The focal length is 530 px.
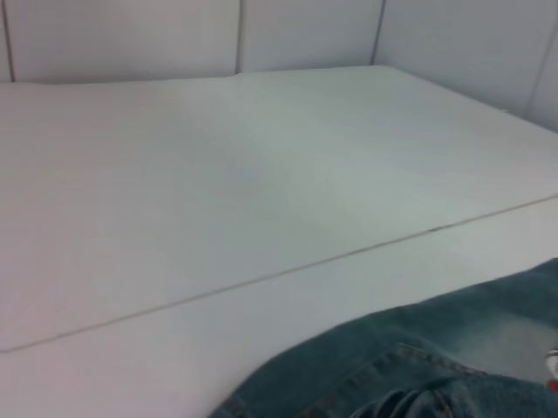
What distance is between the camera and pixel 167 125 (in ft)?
2.507

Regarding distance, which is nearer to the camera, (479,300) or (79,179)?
(479,300)

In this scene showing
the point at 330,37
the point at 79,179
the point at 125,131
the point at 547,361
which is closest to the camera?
the point at 547,361

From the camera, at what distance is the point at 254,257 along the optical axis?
0.496 meters

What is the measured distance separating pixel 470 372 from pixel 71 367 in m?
0.274

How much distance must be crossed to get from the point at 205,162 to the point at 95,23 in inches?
14.64

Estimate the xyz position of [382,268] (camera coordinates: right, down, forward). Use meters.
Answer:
(0.104, 0.054, 0.507)

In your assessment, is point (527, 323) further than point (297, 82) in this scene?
No

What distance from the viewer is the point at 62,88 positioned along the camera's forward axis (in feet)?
2.800

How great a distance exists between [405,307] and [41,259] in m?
0.309

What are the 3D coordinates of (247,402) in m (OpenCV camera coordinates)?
(-0.015, 0.114, 0.318)

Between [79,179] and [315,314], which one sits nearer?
[315,314]

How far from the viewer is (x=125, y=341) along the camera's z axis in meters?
0.384

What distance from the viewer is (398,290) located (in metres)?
0.480

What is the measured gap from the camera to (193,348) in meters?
0.385

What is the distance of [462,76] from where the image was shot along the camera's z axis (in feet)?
3.658

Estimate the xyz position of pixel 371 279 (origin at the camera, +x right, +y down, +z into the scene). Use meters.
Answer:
(0.091, 0.063, 0.489)

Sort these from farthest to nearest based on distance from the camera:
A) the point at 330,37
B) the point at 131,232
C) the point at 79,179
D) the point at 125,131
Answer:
the point at 330,37 → the point at 125,131 → the point at 79,179 → the point at 131,232

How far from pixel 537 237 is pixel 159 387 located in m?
0.456

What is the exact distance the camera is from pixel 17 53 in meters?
0.824

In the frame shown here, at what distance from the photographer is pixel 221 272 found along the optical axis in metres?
0.469

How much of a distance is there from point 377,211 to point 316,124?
0.276m

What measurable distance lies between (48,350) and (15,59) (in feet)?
2.019
